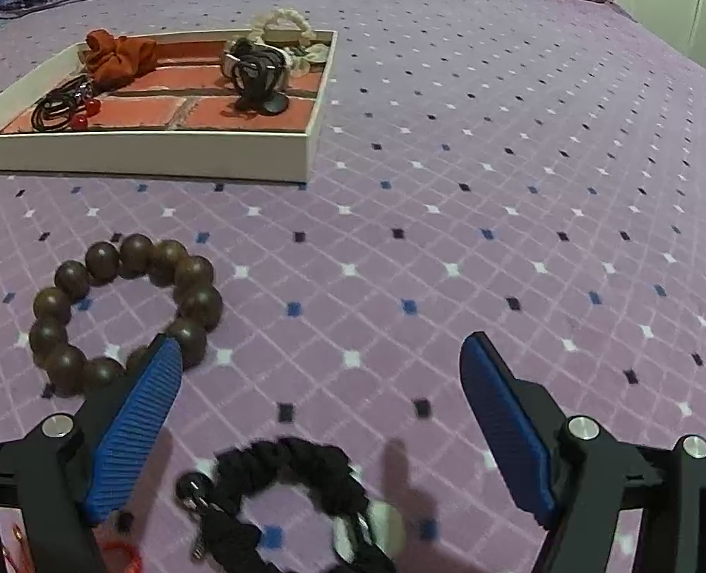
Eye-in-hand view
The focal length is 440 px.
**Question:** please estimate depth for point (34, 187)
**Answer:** Looks like 252 millimeters.

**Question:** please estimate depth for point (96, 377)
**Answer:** Looks like 148 millimeters.

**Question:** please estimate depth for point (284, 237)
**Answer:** Looks like 231 millimeters.

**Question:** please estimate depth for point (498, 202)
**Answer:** Looks like 264 millimeters.

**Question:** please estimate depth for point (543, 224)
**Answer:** Looks like 252 millimeters.

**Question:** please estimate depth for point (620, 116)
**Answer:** Looks like 381 millimeters.

